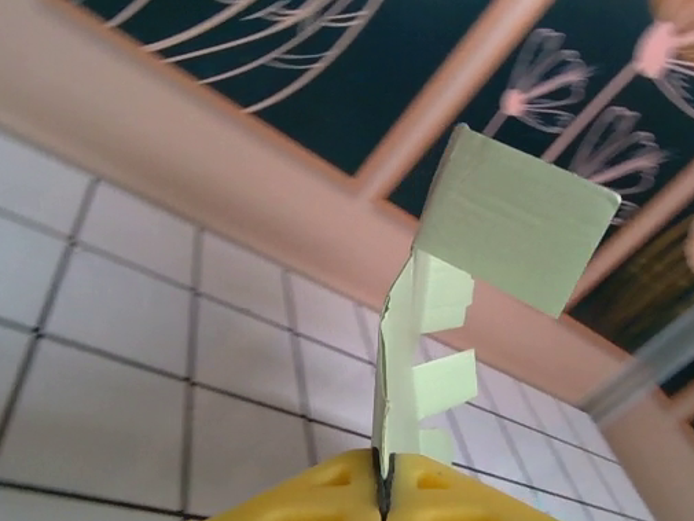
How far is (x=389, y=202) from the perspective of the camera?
2.004 feet

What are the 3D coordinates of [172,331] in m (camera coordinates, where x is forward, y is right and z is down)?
(0.410, -0.129, 0.053)

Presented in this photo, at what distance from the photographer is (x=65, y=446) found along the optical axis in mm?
293

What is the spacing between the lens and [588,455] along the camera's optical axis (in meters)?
0.737

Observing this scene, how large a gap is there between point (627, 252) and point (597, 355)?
0.204 m

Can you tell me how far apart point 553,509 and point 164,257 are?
476 millimetres

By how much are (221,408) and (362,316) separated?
262 millimetres

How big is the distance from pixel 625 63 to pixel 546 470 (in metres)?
0.466

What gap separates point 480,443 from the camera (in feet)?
1.882

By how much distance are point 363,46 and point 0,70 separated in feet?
1.005

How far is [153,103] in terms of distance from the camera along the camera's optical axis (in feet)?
1.654

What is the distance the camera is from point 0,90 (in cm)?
47.4

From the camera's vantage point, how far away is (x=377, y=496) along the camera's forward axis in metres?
0.073

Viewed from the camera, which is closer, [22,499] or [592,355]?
[22,499]

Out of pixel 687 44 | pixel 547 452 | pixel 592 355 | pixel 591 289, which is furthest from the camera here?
pixel 592 355

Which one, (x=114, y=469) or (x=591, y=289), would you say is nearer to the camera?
(x=114, y=469)

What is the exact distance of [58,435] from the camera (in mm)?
296

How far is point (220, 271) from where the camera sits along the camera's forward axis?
1.670 feet

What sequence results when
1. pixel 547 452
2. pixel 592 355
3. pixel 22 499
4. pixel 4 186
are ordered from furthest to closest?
pixel 592 355 > pixel 547 452 > pixel 4 186 > pixel 22 499

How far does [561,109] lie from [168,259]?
1.417 feet

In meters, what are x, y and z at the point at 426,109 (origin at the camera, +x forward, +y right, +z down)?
(0.555, 0.082, -0.153)

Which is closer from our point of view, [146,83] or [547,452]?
[146,83]

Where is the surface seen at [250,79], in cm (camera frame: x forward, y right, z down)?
(50.9, -8.7, -16.5)
